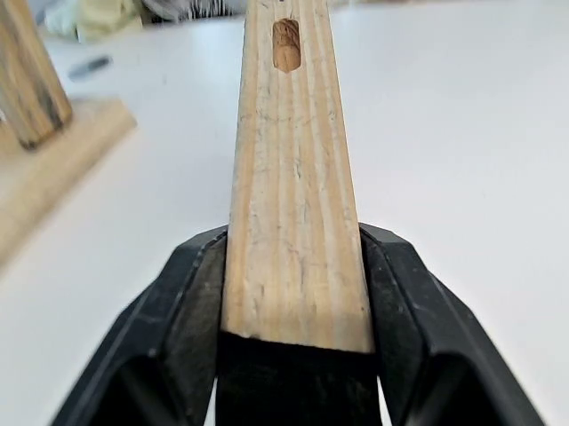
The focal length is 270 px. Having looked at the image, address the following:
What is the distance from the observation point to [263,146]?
9.2 cm

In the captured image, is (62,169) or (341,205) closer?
(341,205)

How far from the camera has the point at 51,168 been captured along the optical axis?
21.6cm

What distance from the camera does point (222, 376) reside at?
0.220 feet

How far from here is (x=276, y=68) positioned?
0.11 metres

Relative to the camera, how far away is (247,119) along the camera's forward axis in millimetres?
97

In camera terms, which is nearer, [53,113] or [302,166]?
[302,166]

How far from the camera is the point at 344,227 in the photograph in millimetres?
77

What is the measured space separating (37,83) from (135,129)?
0.08 metres

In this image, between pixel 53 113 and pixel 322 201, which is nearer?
pixel 322 201

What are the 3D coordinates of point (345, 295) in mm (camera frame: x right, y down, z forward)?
(15, 18, 70)

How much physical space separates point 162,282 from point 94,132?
254mm

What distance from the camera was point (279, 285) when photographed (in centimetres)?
7.1

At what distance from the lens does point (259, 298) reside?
0.231 feet

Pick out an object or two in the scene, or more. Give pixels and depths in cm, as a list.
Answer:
- loose leg [292,204]: 8.2 cm

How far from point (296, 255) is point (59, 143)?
26.8 cm

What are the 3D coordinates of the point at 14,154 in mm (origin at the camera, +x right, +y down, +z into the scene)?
(-237, -60, 229)

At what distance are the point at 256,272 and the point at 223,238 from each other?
15mm
